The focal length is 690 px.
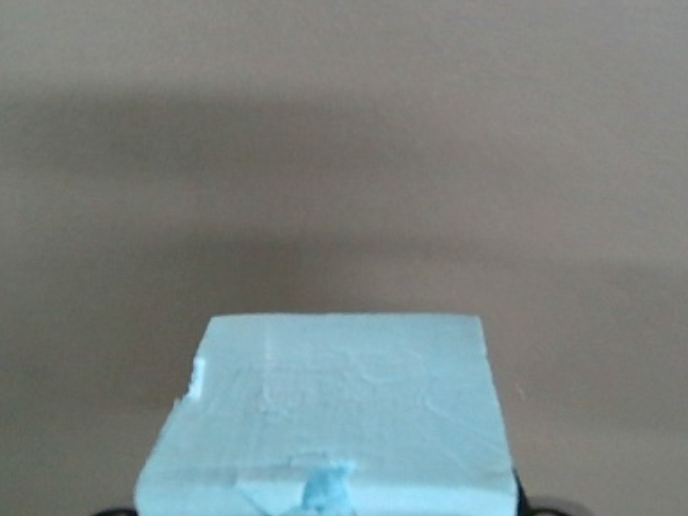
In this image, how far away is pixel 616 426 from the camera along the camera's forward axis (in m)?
0.302

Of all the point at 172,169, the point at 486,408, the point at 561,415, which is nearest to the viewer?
the point at 486,408

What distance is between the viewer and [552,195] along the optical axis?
26.4cm

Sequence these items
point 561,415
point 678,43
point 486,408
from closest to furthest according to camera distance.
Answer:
point 486,408 → point 678,43 → point 561,415

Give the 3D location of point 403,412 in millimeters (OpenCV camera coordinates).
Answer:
(11, 29, 128)

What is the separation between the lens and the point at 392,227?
0.274 metres

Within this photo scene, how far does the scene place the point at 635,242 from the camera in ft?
0.881

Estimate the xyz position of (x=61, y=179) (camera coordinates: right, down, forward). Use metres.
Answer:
(-0.112, -0.031, 0.275)

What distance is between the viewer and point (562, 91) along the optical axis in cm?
24.8

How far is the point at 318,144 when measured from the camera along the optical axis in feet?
0.861

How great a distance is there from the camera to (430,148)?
0.853ft

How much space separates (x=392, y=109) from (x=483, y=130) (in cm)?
3.5

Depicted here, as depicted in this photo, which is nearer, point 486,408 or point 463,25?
point 486,408

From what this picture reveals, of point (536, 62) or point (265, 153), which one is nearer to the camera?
point (536, 62)

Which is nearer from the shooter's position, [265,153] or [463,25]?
[463,25]

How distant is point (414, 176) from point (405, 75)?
39mm

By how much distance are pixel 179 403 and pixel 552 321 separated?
0.626ft

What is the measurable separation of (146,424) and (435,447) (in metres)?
0.227

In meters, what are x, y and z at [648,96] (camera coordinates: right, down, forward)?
(0.113, -0.060, 0.247)

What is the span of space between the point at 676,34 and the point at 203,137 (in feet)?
0.588

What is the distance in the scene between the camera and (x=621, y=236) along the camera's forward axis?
0.880 feet

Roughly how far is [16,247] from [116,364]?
64 millimetres

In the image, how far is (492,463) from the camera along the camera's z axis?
0.385ft
